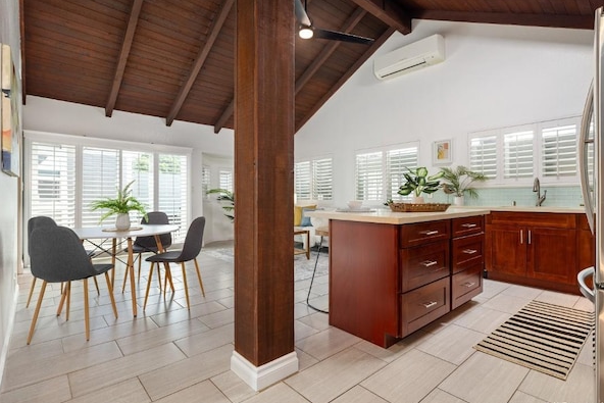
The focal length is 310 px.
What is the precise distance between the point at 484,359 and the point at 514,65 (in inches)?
149

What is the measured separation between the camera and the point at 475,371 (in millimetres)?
1866

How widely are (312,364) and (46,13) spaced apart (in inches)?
196

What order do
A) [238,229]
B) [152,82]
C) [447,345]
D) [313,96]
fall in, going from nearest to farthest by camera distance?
[238,229] < [447,345] < [152,82] < [313,96]

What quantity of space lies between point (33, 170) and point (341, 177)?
512 cm

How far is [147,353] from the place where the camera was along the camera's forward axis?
2116 mm

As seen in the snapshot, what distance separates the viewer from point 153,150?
5.84m

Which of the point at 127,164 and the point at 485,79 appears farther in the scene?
the point at 127,164

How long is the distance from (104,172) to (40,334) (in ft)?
11.7

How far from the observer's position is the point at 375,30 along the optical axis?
564 cm

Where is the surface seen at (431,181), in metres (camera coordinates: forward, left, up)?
(2.89, -1.21, 0.19)

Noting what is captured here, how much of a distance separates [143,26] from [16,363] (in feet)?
13.5

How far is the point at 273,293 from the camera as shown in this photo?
5.85 feet

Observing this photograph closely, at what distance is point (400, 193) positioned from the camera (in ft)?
8.85

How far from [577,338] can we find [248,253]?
242 cm

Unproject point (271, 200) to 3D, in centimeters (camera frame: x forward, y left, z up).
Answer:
(175, 17, 1)

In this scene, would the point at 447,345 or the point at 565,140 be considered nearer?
the point at 447,345

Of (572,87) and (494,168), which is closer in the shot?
(572,87)

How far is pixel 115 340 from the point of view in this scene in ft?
7.58

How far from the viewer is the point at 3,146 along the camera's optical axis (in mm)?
1878

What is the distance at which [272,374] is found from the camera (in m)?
1.76

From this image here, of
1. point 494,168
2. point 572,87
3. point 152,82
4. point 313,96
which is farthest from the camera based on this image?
point 313,96

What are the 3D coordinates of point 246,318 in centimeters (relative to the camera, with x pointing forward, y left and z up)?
(180, 32, -67)
